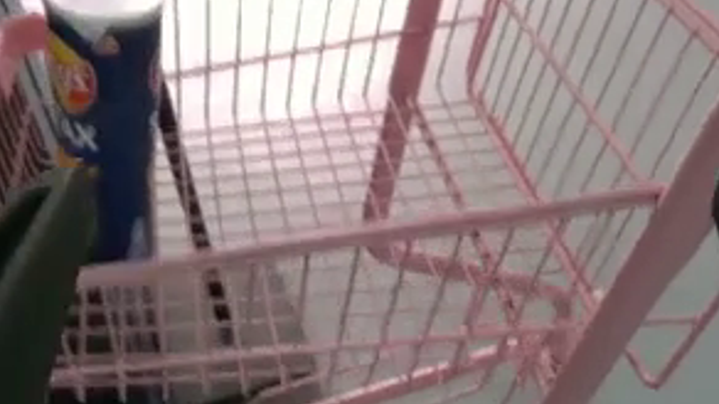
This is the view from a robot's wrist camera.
Depth estimate for the spot at pixel column 129, row 272, please. A rough figure will do. Write numbers in words.

Forty centimetres

distance from the spot at pixel column 129, row 272 to the spot at pixel column 116, row 139? A rough figure will do. Write numbers in words.

Twelve centimetres

From where the camera sits, does the spot at pixel column 116, row 139 lie nearer than the spot at pixel column 710, row 402? (Y/N)

Y

What depth does the camera see the spot at pixel column 112, row 20 at? A rough figure will do. Write numbers in words.

Forty-four centimetres

Tell me: the spot at pixel column 20, row 75 or the spot at pixel column 116, row 72, which is nearer the camera?

The spot at pixel column 116, row 72

I need the actual distance from the spot at pixel column 99, row 48 to the spot at pixel column 710, row 402, not the on-screen one. A rough figure will do. Write numbers in words.

One hundred six centimetres

what depth is the spot at pixel column 99, row 48 at
A rough figure will do. Write numbers in words.

Forty-four centimetres

Tell me the distance between the spot at pixel column 116, row 72 and the spot at pixel column 20, row 75. A rough figure will do. Write numbers in words.

Twenty-one centimetres

